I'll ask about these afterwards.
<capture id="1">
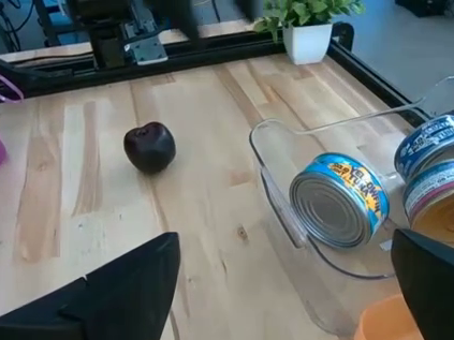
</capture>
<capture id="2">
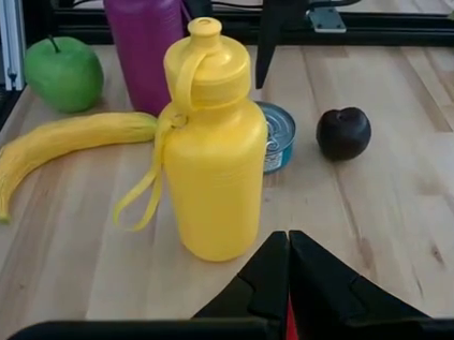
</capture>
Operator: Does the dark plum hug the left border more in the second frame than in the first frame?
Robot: no
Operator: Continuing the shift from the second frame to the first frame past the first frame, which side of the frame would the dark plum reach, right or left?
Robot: left
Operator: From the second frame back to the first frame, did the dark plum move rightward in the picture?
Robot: no
